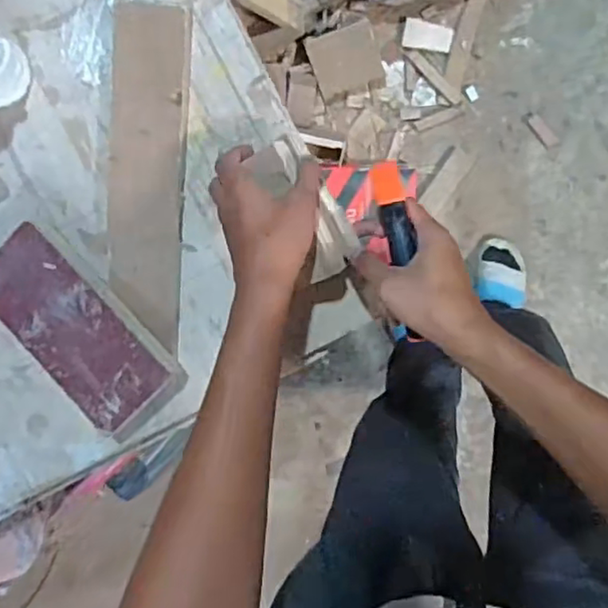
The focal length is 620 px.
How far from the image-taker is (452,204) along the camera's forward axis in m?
1.20

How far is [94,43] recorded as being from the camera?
1.830 ft

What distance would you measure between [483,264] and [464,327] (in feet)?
2.66

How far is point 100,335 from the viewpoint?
0.58 m

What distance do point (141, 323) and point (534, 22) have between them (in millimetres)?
960

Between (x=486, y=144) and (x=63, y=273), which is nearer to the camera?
(x=63, y=273)

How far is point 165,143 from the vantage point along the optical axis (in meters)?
0.56

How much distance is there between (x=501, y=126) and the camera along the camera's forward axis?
116.3cm

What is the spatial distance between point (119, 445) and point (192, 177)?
0.27 meters

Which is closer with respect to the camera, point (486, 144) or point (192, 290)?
point (192, 290)

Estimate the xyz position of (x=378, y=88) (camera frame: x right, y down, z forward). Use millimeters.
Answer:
(151, -436, 1167)

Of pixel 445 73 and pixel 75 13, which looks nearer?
pixel 75 13

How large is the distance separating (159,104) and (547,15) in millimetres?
888

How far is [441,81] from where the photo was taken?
1148 mm

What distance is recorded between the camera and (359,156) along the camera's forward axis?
1210 millimetres

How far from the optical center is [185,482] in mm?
403

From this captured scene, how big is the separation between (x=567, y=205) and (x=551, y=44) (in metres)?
0.33

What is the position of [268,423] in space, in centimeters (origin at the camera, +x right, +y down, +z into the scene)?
(-2.0, 7.6, 44.0)

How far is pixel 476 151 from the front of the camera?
3.861 ft

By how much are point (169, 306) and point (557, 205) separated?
902mm

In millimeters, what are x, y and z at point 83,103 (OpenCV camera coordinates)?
(-200, -189, 573)
